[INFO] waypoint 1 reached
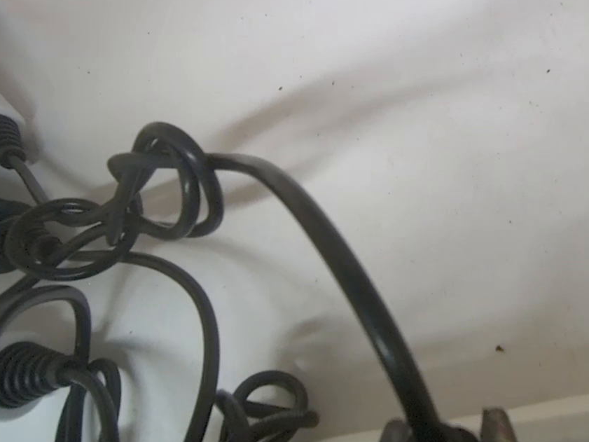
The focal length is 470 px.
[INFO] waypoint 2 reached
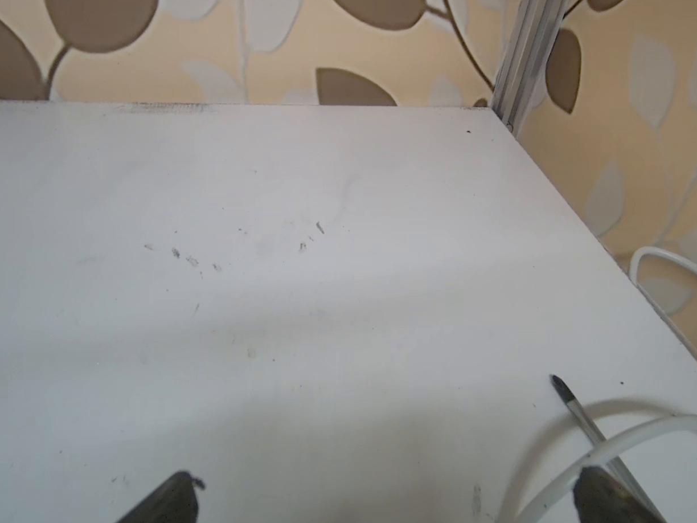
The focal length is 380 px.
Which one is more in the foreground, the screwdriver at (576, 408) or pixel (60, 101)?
screwdriver at (576, 408)
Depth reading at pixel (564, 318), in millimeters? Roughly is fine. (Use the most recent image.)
243
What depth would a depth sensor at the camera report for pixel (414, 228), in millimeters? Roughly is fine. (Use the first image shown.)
170
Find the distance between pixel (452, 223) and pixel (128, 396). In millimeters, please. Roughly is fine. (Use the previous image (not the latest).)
149
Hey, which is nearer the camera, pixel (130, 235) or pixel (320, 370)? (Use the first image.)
pixel (320, 370)
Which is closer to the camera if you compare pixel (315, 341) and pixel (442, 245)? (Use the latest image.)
pixel (315, 341)
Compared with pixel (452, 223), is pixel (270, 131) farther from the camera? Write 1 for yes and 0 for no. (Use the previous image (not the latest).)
1
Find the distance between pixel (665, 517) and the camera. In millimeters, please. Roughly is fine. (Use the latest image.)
163
